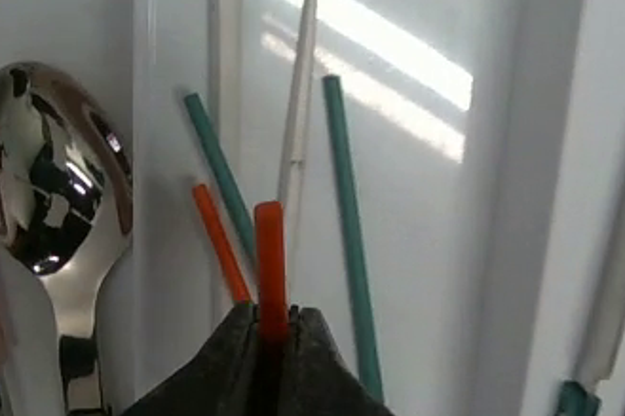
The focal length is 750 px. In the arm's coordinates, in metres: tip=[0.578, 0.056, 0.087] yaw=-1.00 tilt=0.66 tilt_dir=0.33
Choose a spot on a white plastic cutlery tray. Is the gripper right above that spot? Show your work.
White plastic cutlery tray: pixel (487, 14)
Going straight down, the gripper lands at: (249, 246)
Error right in the picture ≈ 0.067 m
Error up in the picture ≈ 0.063 m
Picture right, in the arm's axes = (cos(yaw), sin(yaw)) = (cos(-1.00), sin(-1.00)) = (0.540, -0.841)
Picture up, in the arm's axes = (-sin(yaw), cos(yaw)) = (0.841, 0.540)
Move = error right × picture right + error up × picture up = 0.067 × (0.540, -0.841) + 0.063 × (0.841, 0.540) = (0.089, -0.022) m
Goal = tip + move = (0.578, 0.056) + (0.089, -0.022) = (0.667, 0.034) m
Distance to move = √(0.089² + (-0.022)²) = 0.092 m
Lined up (within 0.02 m)? 0.092 ≥ 0.02, so no
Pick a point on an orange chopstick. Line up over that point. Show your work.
Orange chopstick: pixel (209, 213)
Going straight down, the gripper lands at: (249, 246)
Error right in the picture ≈ -0.010 m
Error up in the picture ≈ 0.010 m
Picture right, in the arm's axes = (cos(yaw), sin(yaw)) = (cos(-1.00), sin(-1.00)) = (0.540, -0.841)
Picture up, in the arm's axes = (-sin(yaw), cos(yaw)) = (0.841, 0.540)
Move = error right × picture right + error up × picture up = -0.010 × (0.540, -0.841) + 0.010 × (0.841, 0.540) = (0.003, 0.014) m
Goal = tip + move = (0.578, 0.056) + (0.003, 0.014) = (0.581, 0.070) m
Distance to move = √(0.003² + 0.014²) = 0.014 m
Lined up already (within 0.02 m)? 0.014 < 0.02, so yes
